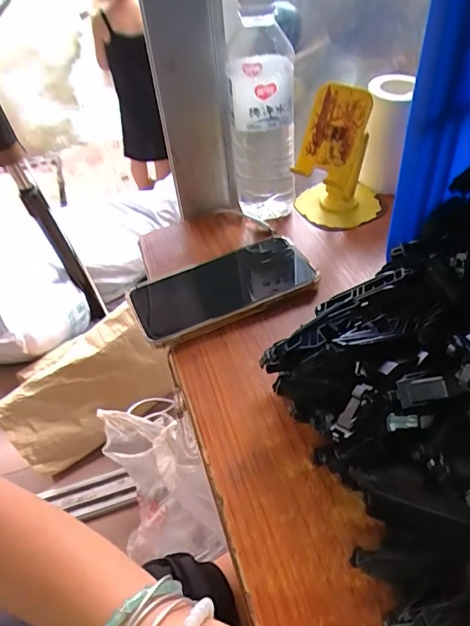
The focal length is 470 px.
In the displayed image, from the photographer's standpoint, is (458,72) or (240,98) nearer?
(458,72)

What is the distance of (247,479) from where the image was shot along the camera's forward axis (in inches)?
12.41

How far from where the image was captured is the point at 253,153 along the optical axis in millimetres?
468

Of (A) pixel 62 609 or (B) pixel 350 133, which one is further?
(B) pixel 350 133

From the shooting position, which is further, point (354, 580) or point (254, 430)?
point (254, 430)

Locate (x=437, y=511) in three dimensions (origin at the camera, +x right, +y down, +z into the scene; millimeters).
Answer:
(110, 108, 258)

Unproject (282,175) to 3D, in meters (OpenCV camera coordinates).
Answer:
(0.050, -0.145, 0.501)

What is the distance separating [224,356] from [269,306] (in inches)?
2.65

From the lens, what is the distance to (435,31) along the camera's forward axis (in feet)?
0.914

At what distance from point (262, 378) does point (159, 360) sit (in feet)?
1.955

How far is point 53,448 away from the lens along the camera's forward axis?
95.3cm

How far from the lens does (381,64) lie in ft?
1.975

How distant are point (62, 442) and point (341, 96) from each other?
812 millimetres

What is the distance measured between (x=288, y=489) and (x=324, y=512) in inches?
1.02

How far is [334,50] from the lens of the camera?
0.589 m

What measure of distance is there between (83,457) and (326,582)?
0.808 metres

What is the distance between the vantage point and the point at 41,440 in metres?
0.941

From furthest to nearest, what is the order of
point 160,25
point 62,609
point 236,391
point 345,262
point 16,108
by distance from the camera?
point 16,108
point 345,262
point 160,25
point 236,391
point 62,609

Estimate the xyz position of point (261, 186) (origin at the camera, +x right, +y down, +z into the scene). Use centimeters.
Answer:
(2.8, -13.3, 49.6)

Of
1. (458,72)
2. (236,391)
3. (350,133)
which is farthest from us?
(350,133)

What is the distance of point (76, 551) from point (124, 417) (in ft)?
1.720

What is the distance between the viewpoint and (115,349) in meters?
0.926

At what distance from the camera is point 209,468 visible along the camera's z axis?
0.322m
